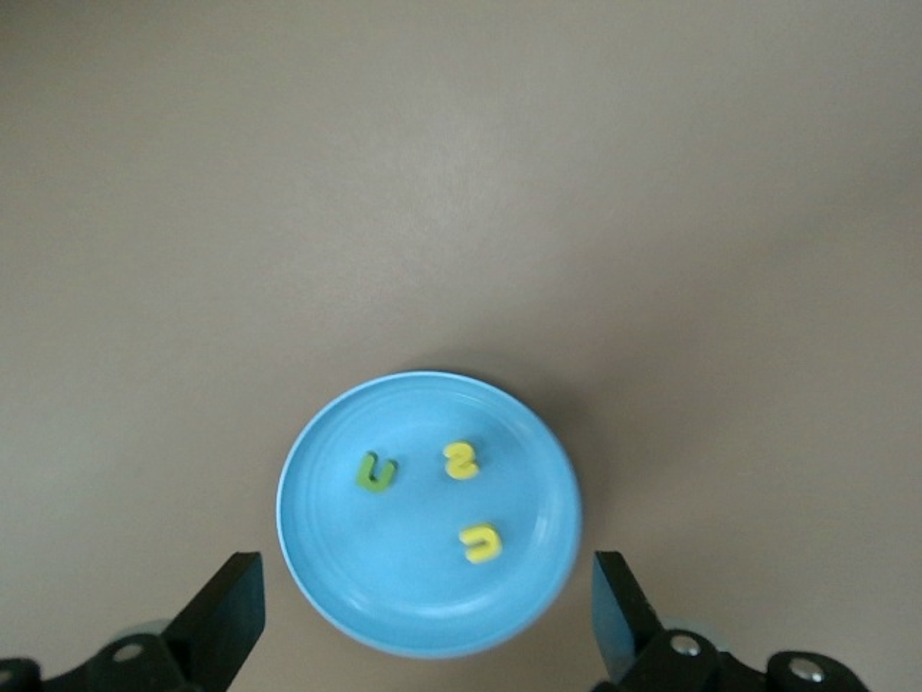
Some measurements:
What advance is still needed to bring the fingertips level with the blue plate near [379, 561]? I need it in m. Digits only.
0.217
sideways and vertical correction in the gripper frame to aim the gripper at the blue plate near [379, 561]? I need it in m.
left: 0.050, then down: 0.103
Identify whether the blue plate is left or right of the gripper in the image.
left
